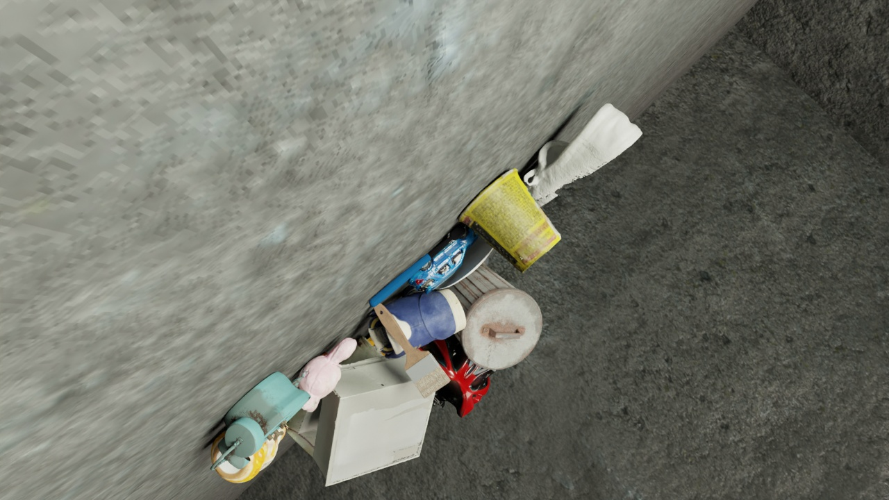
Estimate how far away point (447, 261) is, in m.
0.863
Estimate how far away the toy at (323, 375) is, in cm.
83.1
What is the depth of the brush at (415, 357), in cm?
84.2
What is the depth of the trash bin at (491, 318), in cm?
102.1
